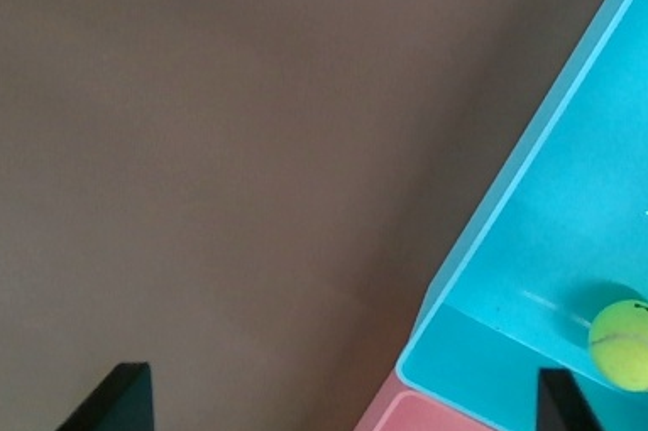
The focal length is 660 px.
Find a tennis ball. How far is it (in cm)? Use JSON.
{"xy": [635, 349], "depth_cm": 46.4}
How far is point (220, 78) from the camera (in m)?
0.495
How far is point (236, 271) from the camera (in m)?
0.554
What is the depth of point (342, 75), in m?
0.479
